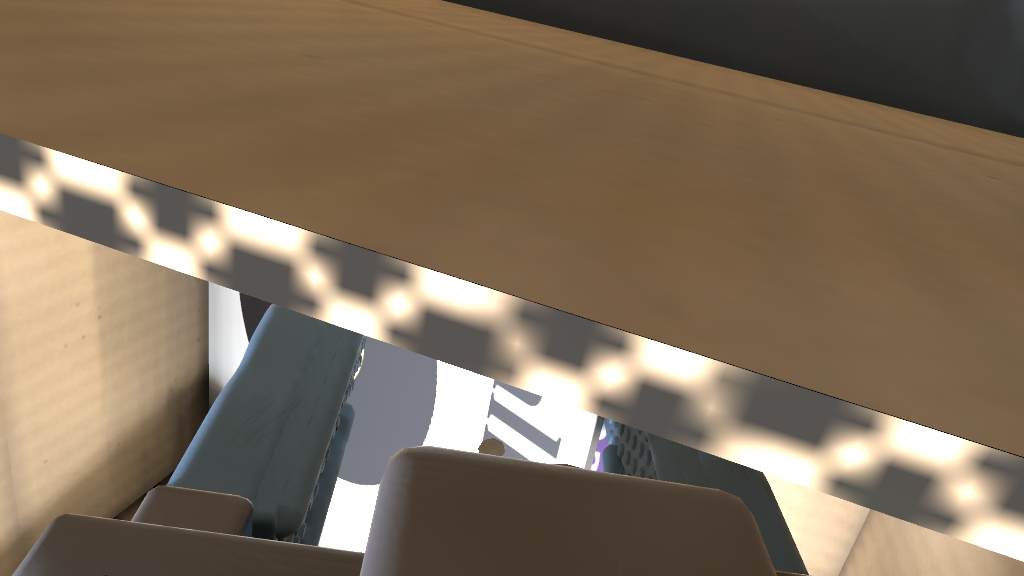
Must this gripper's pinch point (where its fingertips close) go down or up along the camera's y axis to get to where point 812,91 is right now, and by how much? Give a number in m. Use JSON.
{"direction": "up", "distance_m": 0.057}

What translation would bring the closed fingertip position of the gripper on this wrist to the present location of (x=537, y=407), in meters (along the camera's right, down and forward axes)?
(0.010, 0.021, 0.002)

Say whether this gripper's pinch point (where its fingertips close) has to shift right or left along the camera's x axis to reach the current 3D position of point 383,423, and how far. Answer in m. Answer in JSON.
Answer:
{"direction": "left", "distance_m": 0.035}

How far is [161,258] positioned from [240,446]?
0.07 m

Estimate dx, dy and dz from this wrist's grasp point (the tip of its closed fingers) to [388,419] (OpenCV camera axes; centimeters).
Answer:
(-3.3, 3.2, 4.5)

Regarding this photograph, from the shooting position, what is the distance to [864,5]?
0.621 ft

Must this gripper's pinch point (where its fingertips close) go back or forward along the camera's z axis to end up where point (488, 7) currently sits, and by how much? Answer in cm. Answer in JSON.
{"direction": "forward", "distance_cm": 6.0}

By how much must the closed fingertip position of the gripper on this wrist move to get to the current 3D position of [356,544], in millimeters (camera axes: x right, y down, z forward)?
(-48, 80, 71)

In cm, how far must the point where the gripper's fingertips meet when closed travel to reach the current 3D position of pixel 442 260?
13.4

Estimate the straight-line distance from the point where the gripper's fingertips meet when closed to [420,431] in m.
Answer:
0.05

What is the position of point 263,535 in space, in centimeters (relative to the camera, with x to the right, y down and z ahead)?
(-3.1, 3.1, 8.5)

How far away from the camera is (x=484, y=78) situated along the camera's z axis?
6.7cm

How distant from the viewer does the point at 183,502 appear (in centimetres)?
8.0

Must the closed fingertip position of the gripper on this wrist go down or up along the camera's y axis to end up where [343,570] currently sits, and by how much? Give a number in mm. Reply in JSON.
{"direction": "down", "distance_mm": 21}

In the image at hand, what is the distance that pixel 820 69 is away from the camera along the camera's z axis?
198 mm

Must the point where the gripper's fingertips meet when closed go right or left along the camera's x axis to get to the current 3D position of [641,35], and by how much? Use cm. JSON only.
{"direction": "right", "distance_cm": 4.4}

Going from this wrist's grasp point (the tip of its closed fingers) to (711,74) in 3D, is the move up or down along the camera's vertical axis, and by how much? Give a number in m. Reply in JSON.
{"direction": "up", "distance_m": 0.054}

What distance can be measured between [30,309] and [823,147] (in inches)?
8.51

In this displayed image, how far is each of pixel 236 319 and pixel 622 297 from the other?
0.26 metres

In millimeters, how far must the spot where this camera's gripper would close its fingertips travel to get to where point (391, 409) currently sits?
60
